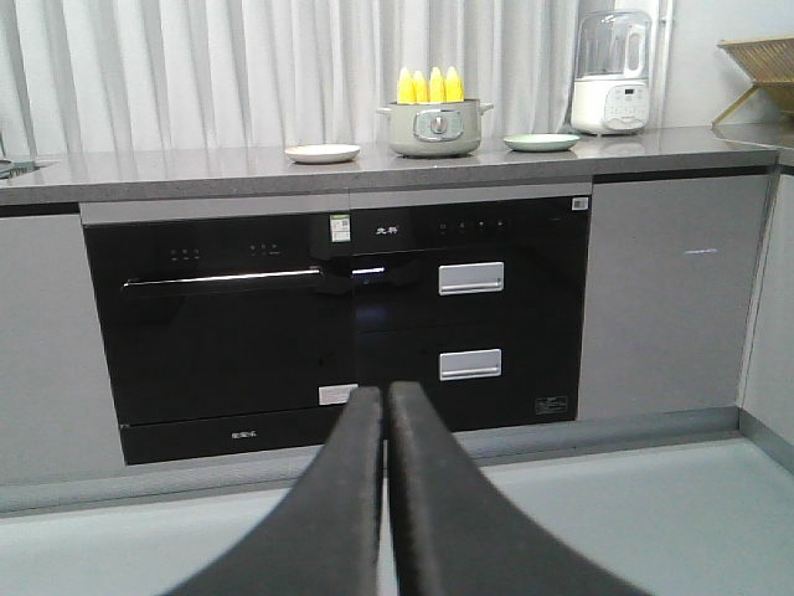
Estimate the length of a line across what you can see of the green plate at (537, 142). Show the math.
Real span ≈ 17.8 cm
Edge pixels: (505, 142), (576, 142)
Span in the image = 576 - 505 = 71 px
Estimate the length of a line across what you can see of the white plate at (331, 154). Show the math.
Real span ≈ 17.9 cm
Edge pixels: (285, 154), (357, 154)
Span in the image = 357 - 285 = 72 px
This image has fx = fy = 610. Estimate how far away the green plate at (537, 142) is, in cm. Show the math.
Depth = focal length · real span / span in the image = 610 · 17.8 / 71 = 152.9 cm
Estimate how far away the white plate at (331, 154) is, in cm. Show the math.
Depth = focal length · real span / span in the image = 610 · 17.9 / 72 = 151.7 cm
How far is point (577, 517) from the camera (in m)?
1.472
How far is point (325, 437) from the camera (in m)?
1.609
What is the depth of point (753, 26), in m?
2.042
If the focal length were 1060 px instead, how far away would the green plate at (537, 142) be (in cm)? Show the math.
Depth = focal length · real span / span in the image = 1060 · 17.8 / 71 = 265.7 cm
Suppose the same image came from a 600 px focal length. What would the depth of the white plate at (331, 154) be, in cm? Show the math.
Depth = focal length · real span / span in the image = 600 · 17.9 / 72 = 149.2 cm
